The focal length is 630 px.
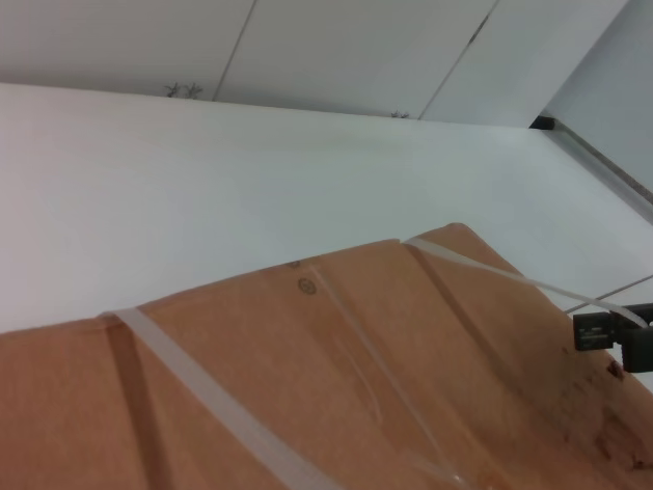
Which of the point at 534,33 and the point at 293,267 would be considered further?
the point at 534,33

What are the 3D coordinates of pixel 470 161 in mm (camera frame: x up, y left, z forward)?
(126, -217, 958)

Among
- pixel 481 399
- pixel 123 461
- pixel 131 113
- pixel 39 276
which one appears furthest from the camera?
pixel 131 113

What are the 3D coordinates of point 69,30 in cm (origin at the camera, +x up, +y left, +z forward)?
(19.8, 23.7, 58.8)

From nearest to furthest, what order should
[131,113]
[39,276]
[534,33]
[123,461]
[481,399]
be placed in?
[123,461], [39,276], [481,399], [131,113], [534,33]

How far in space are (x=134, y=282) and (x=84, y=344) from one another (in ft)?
0.251

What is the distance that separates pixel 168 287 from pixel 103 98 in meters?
0.264

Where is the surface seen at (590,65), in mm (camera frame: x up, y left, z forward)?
(331, -486, 1186)

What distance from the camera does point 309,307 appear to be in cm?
51.2

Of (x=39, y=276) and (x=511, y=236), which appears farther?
(x=511, y=236)

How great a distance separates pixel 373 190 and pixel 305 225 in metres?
0.150

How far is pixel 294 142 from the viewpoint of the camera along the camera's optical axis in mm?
748

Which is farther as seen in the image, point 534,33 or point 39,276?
point 534,33

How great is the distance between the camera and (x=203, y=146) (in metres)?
0.652

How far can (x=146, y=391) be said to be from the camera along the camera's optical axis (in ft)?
1.266

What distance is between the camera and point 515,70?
3.423ft

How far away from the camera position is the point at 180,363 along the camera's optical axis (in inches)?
16.23

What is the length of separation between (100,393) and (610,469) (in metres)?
0.410

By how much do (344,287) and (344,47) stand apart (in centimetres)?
36.6

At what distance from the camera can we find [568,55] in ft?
3.635

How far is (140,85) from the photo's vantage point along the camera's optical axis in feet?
2.213

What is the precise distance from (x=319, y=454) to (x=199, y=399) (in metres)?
0.084

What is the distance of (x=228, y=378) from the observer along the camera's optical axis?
42.0 cm
